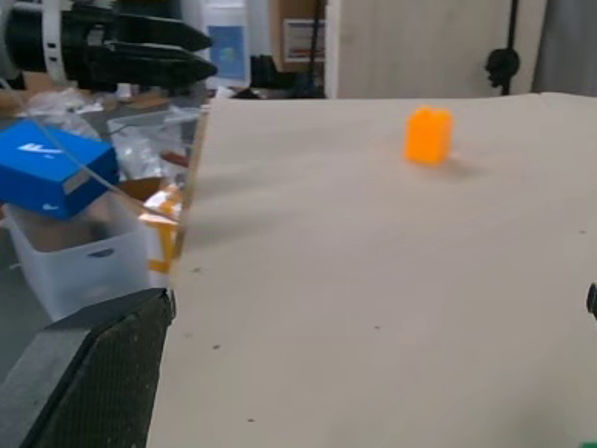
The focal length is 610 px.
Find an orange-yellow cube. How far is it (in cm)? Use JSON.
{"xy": [430, 127], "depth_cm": 51.3}
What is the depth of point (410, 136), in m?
0.52
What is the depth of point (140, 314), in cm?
9.0
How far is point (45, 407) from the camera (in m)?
0.06
